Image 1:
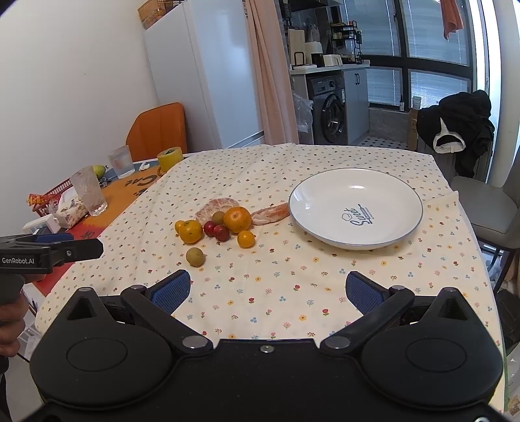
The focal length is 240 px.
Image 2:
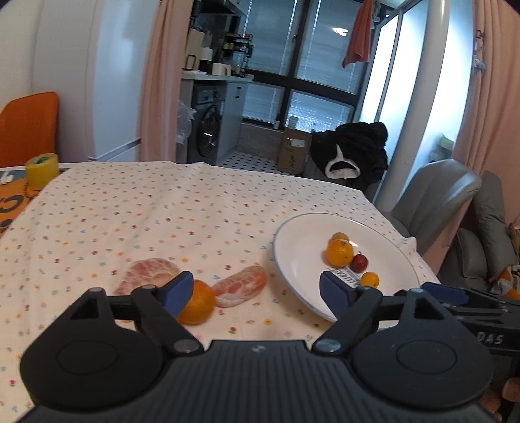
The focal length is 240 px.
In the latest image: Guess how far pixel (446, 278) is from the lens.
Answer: It's about 40.5 inches away.
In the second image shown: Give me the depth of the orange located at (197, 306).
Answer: Maybe 7.8 inches.
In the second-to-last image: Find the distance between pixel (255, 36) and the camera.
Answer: It's 42.5 inches away.
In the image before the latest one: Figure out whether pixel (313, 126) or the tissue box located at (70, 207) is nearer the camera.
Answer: The tissue box located at (70, 207) is the nearer one.
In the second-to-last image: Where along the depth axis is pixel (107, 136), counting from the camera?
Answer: Approximately 45.5 inches.
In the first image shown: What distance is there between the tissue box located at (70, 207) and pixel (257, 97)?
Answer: Roughly 43.8 inches.
